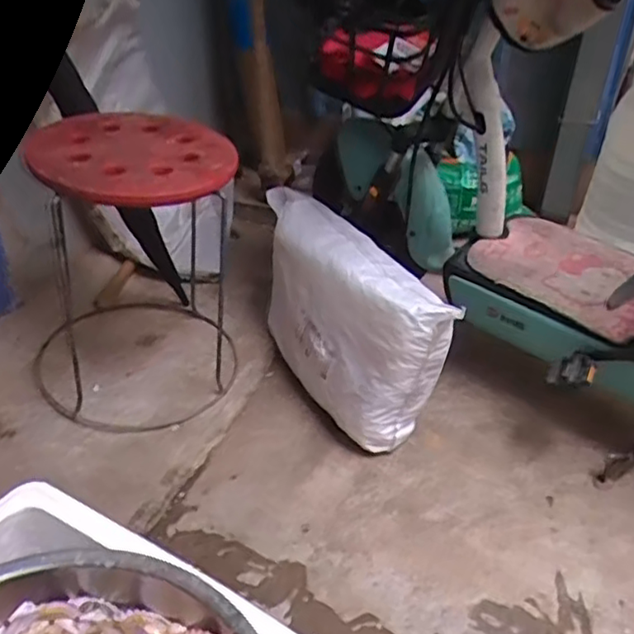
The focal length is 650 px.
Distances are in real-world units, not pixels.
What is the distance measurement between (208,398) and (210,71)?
38.73 inches

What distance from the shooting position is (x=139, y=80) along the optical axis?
150.7cm

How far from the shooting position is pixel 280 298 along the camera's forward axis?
4.172ft

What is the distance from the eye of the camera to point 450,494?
3.552 ft

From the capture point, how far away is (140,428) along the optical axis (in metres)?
1.15

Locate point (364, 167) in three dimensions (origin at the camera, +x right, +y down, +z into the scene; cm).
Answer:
(10.1, -31.9, 138.9)

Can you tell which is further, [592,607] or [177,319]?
[177,319]

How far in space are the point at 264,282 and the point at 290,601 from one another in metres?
0.74

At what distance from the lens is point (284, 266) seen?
1255 mm

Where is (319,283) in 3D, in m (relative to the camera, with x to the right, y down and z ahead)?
(0.005, -0.060, 1.174)

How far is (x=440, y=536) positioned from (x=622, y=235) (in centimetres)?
88.8

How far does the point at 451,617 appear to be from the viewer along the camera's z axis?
893 mm

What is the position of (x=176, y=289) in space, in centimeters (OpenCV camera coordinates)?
(-30.8, -6.1, 142.3)

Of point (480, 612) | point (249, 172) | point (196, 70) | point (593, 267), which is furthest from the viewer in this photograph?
point (249, 172)

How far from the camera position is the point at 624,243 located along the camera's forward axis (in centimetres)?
152.0

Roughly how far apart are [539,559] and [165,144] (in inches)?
34.28

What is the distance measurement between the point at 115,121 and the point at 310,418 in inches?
24.77

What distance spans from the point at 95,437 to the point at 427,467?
574 millimetres

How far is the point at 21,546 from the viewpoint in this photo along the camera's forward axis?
0.66 meters

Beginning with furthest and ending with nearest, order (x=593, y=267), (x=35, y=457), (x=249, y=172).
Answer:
(x=249, y=172) → (x=593, y=267) → (x=35, y=457)

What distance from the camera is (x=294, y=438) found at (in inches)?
45.99

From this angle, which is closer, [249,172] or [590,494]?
[590,494]

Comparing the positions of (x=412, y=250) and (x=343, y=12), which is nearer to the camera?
(x=343, y=12)
